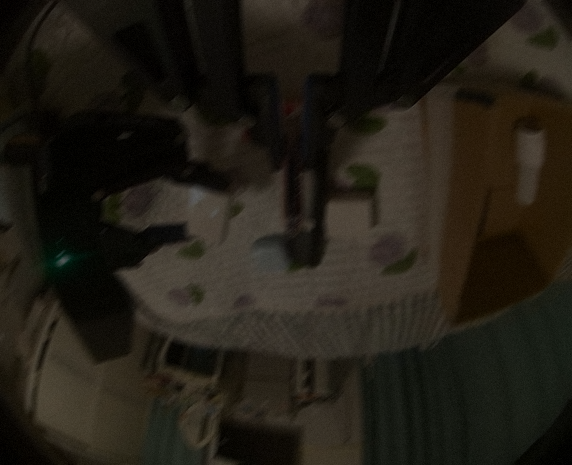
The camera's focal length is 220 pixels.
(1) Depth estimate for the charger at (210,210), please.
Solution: 6.2 inches
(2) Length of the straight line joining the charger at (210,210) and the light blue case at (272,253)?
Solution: 4.9 inches
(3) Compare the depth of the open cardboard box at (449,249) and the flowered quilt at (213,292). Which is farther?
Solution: the flowered quilt
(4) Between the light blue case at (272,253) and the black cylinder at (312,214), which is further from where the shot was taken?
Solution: the light blue case
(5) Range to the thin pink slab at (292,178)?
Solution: 4.0 inches
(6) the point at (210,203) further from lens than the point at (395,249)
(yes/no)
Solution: no
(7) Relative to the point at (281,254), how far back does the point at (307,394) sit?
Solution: 37.8 inches
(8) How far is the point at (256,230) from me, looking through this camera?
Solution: 10.5 inches
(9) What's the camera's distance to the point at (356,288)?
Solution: 10.7 inches
